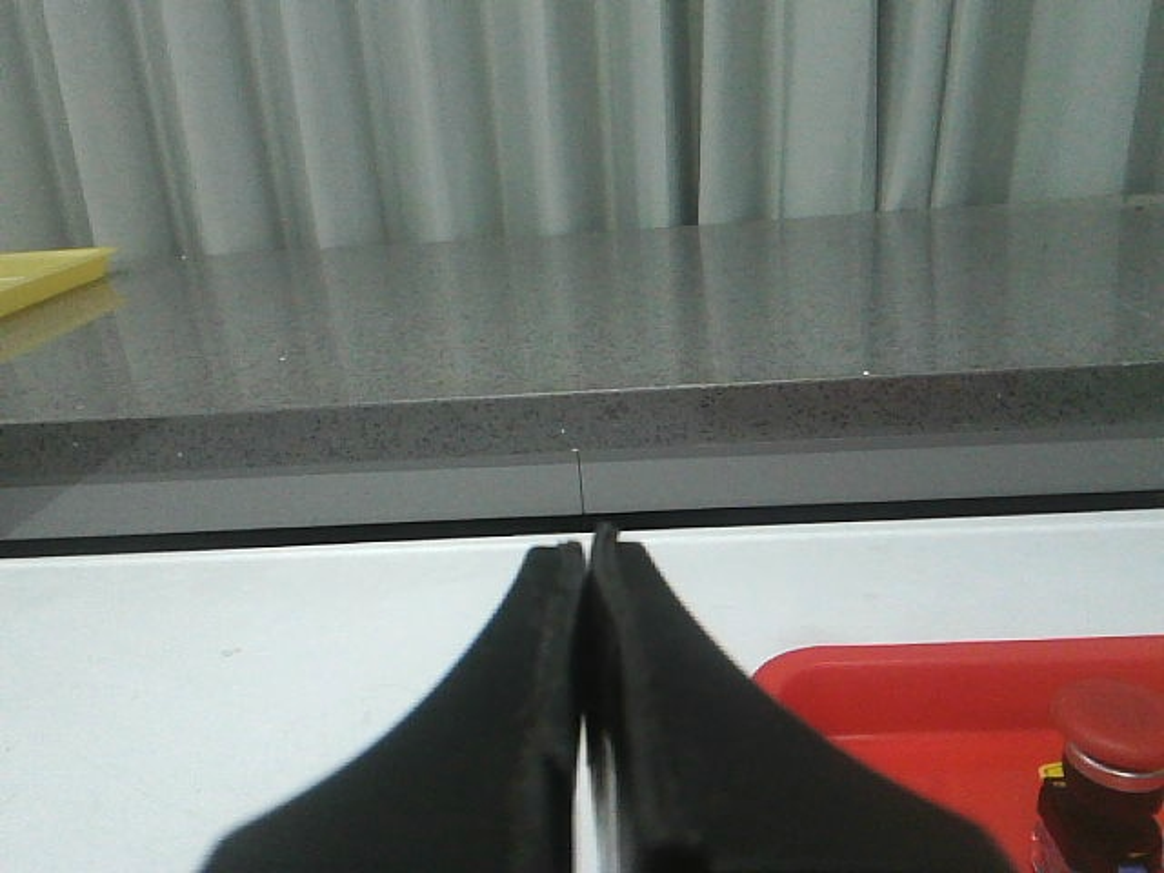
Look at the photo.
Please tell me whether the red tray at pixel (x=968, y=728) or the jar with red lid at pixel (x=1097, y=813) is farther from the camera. The red tray.
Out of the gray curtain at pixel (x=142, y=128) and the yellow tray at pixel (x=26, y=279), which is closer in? The yellow tray.
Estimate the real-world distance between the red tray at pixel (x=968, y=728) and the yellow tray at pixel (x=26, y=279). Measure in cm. Approximately 95.7 cm.
